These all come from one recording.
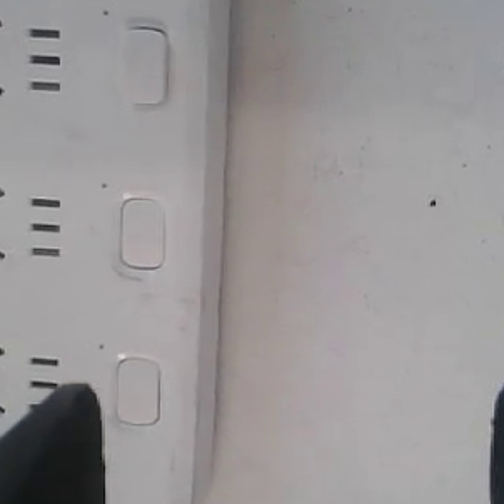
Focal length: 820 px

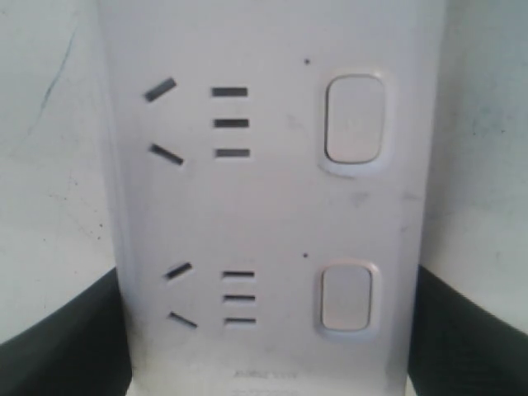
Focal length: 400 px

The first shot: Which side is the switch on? left
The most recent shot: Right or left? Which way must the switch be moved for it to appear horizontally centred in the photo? left
